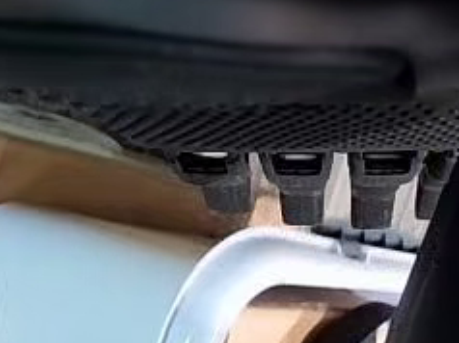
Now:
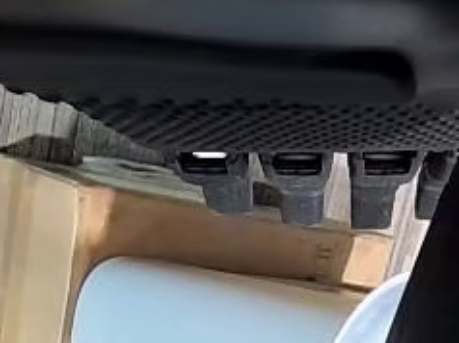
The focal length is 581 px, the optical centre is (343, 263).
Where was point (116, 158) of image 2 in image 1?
[18, 105]
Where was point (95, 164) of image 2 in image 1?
out of view
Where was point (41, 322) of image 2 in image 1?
out of view
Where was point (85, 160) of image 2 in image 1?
out of view
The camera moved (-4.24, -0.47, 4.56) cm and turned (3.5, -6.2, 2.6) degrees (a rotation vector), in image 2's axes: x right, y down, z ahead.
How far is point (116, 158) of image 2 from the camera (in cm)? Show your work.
Same point in image 1: (18, 105)
Lens distortion: small
With the camera's turn undone = (18, 105) rotated by (-3.5, 6.2, -2.6) degrees = (94, 162)
Shift in x = 94 - 116 = -22 px
Pixels from centre = 94 - 343 = -249 px
Depth = (focal length * move right - pixels from centre * move ahead) / shift = (581 * (-4.24) - (-249) * 4.56) / (-22) = (-2463.44 - (-1135.44)) / (-22) = -1328 / (-22) = 60.4 cm
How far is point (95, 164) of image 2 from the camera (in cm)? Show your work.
Same point in image 1: out of view, so can't triangulate
Depth ~ 56.3 cm
